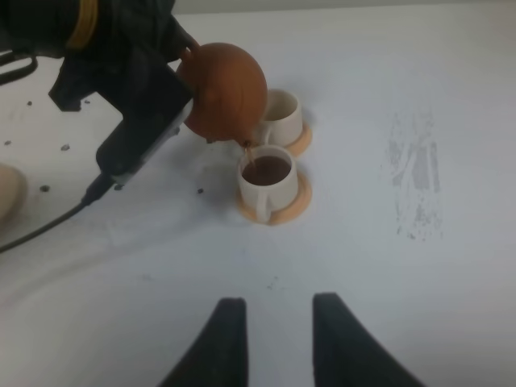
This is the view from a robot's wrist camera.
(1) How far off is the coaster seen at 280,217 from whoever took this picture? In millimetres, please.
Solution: 443 mm
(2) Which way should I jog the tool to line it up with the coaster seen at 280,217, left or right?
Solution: right
